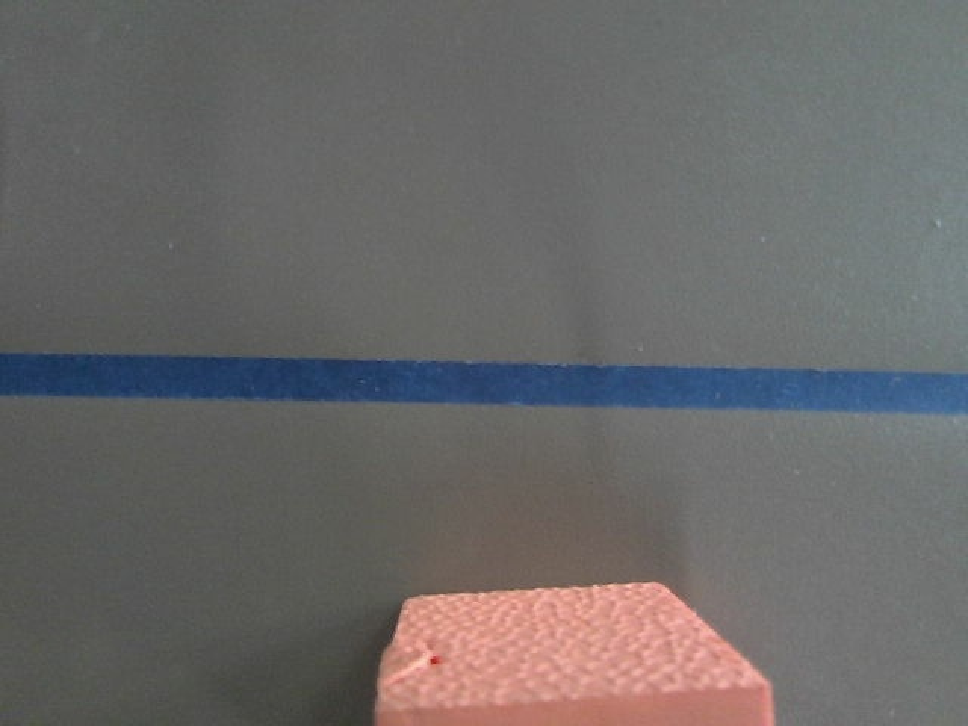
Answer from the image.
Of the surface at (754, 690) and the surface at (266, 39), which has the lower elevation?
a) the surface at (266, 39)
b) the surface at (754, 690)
a) the surface at (266, 39)
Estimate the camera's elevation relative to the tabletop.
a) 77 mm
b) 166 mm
b) 166 mm
